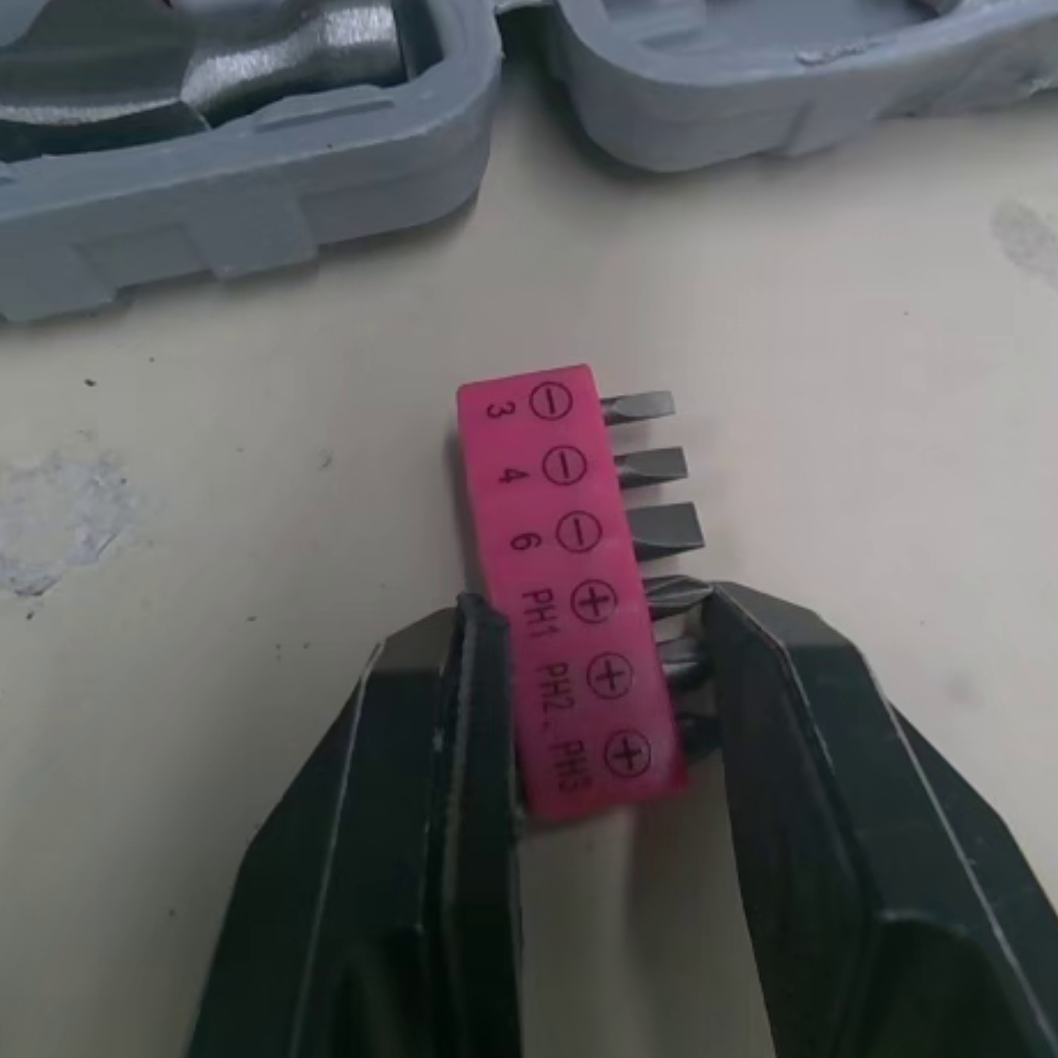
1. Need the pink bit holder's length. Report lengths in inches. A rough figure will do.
2
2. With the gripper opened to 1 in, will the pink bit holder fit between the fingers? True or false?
True
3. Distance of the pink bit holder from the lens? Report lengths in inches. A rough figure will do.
4
